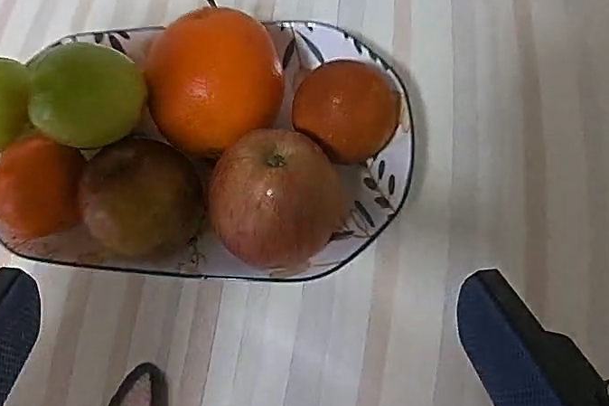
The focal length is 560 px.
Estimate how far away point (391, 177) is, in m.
0.287
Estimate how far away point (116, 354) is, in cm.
29.5
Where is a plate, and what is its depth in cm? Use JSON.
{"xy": [391, 203], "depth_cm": 27.7}
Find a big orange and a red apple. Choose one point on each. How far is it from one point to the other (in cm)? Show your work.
Big orange: at (215, 81), depth ≈ 27.3 cm
Red apple: at (276, 208), depth ≈ 25.0 cm
Difference in the image plane ≈ 6.5 cm
Depth difference = 27.3 - 25.0 = 2.3 cm
Straight-line distance = sqrt(difference in the image plane^2 + depth difference^2) = sqrt(6.5^2 + 2.3^2) = 6.9 cm
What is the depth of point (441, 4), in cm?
35.7
